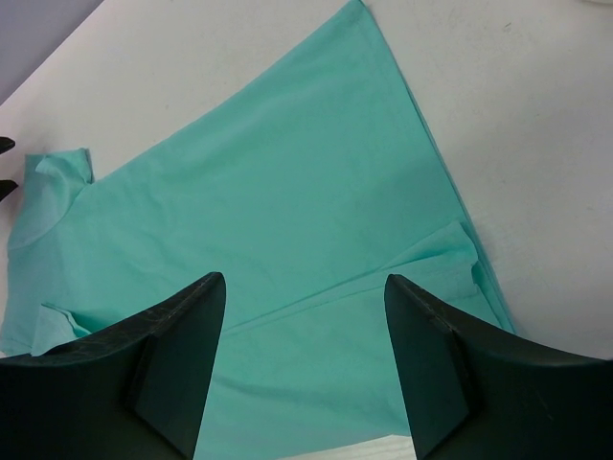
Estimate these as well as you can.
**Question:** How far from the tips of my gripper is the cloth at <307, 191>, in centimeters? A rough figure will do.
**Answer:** 17

